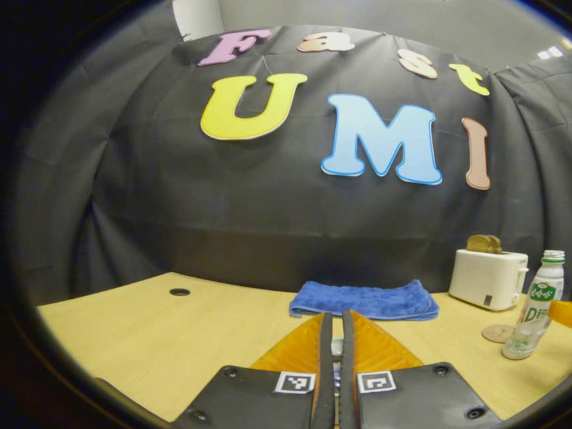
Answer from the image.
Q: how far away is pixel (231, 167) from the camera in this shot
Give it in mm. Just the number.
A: 597
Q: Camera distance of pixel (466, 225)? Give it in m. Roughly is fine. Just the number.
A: 0.50
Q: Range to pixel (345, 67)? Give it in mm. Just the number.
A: 598
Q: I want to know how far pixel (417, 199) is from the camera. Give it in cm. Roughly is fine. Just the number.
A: 53
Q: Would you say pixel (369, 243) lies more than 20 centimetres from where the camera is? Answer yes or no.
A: Yes
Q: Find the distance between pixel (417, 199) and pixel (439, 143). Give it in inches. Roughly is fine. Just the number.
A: 10
